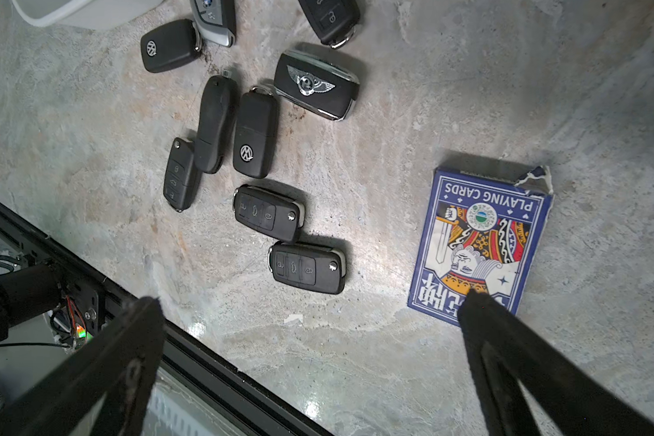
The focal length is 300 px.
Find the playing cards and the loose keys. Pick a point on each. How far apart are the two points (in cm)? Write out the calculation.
Playing cards: pixel (477, 241), depth ~ 17.7 cm
Loose keys: pixel (256, 133), depth ~ 23.8 cm
Offset across the image ~ 15.6 cm
Depth offset = 23.8 - 17.7 = 6.1 cm
Straight-line distance = sqrt(offset across the image**2 + depth offset**2) = sqrt(15.6**2 + 6.1**2) = 16.8 cm
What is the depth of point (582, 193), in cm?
17.1
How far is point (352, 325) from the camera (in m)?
0.23
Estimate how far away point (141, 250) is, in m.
0.33
